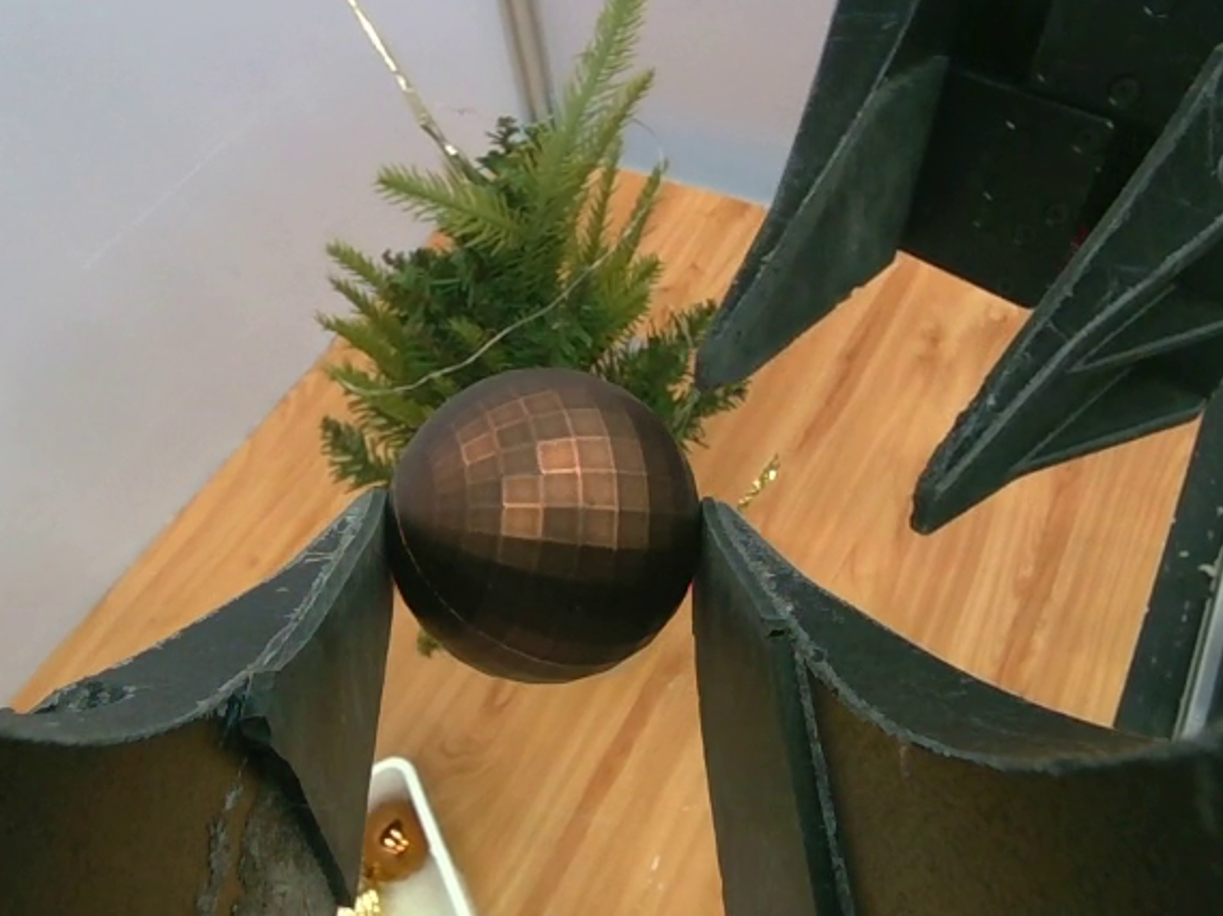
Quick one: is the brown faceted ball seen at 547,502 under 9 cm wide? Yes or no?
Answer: yes
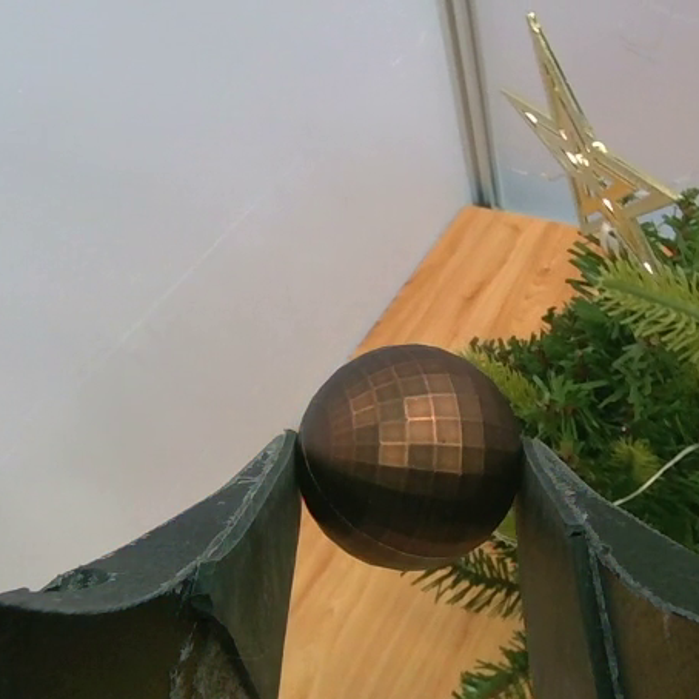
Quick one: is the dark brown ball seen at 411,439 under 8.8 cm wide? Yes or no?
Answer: yes
